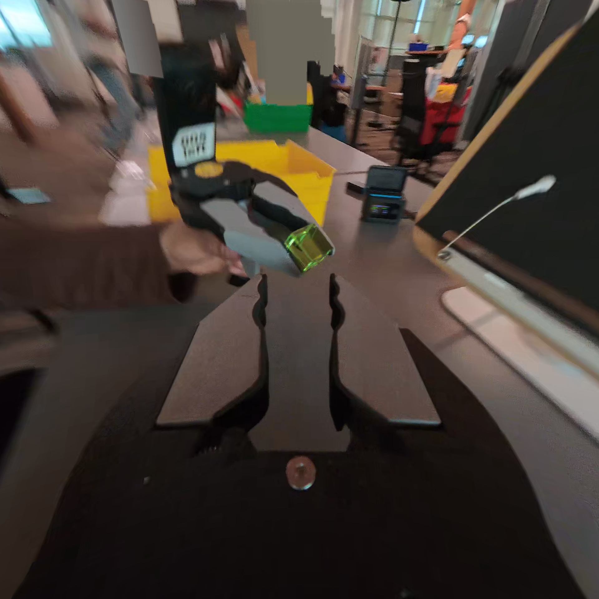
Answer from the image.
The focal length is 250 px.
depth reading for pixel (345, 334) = 91 millimeters
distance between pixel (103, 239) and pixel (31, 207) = 2987 millimeters
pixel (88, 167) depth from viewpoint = 3035 millimeters
